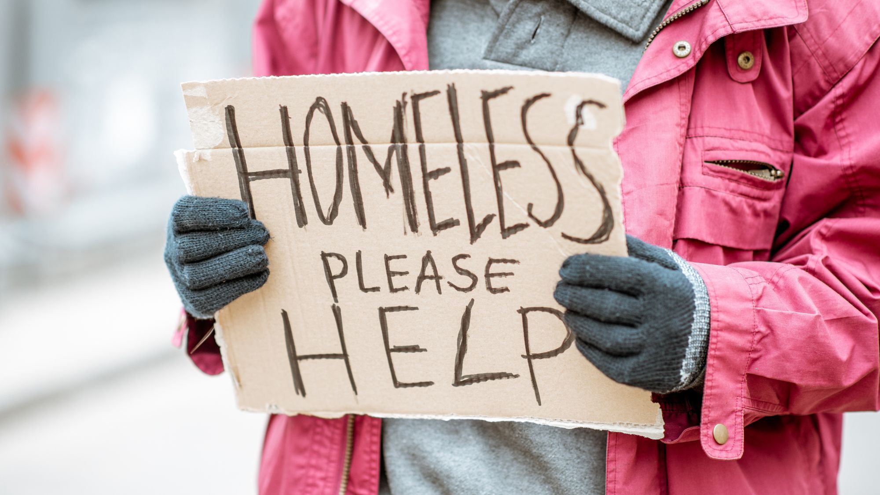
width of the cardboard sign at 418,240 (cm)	28
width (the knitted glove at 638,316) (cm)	10
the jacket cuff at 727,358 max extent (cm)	14
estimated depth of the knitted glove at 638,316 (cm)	82
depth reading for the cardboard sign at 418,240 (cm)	88
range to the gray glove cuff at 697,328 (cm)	83
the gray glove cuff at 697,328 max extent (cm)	9
